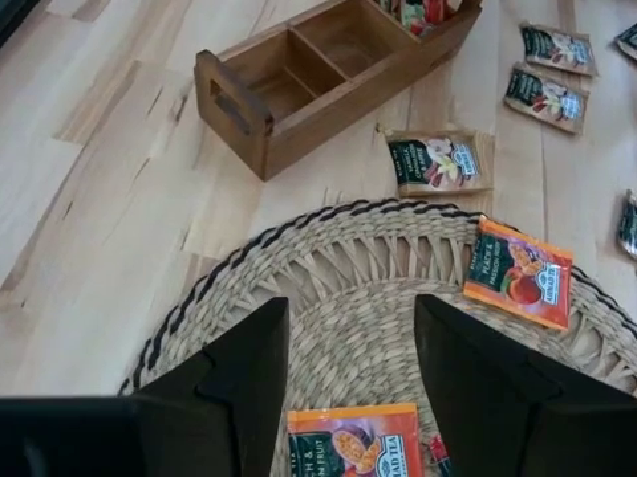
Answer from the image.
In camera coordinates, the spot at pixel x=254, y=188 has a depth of 31.1 centimeters.
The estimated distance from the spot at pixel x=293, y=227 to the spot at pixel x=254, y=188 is 4.3 centimeters.
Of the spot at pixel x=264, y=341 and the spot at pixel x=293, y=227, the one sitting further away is the spot at pixel x=293, y=227.
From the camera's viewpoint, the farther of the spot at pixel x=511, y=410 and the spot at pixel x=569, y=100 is the spot at pixel x=569, y=100.
